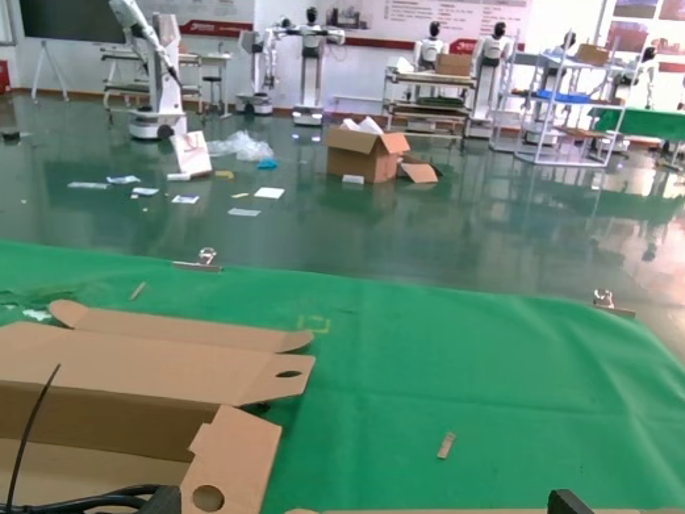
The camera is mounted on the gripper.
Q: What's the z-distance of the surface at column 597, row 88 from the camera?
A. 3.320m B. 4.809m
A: B. 4.809m
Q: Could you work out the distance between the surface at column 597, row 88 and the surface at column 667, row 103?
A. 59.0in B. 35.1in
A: B. 35.1in
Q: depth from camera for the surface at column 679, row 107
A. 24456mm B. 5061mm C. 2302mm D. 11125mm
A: B. 5061mm
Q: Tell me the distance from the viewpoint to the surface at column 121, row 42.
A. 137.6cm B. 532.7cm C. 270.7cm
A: B. 532.7cm
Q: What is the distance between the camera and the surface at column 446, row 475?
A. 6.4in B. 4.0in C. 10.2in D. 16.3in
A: D. 16.3in
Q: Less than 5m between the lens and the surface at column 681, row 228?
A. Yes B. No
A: A. Yes
